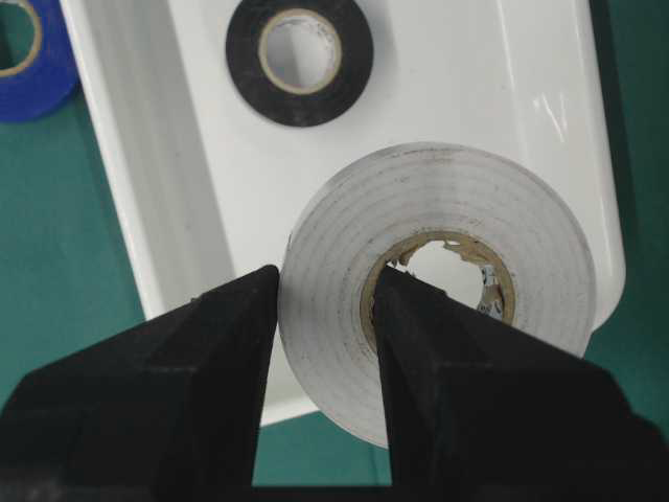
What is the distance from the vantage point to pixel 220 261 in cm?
32.6

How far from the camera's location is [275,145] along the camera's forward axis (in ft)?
1.053

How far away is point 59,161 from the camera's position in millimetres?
308

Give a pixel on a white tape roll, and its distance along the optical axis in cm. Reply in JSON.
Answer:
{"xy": [450, 209], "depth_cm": 15.0}

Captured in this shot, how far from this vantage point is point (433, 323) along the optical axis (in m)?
0.109

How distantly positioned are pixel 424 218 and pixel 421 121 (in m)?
0.192

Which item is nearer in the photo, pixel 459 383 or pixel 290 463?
pixel 459 383

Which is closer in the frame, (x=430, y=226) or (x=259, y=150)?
(x=430, y=226)

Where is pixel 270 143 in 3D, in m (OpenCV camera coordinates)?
(-0.029, -0.056, 0.320)

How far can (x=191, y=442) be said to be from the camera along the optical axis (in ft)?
0.293

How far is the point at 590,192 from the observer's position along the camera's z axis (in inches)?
12.57

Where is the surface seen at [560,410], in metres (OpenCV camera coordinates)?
(0.027, 0.017, 0.080)

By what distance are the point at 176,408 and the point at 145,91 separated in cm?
24.3

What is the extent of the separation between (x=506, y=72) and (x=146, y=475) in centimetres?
30.2

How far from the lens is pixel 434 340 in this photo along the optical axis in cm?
10.0

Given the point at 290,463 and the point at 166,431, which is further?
the point at 290,463

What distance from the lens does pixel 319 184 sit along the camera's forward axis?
325 millimetres

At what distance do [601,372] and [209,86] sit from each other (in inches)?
10.23
